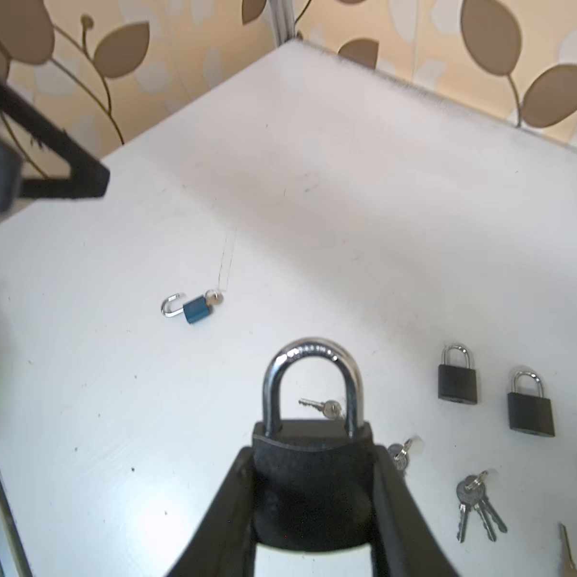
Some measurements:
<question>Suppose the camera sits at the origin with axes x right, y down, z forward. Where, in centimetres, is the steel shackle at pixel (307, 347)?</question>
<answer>(-0.2, 1.7, 8.7)</answer>
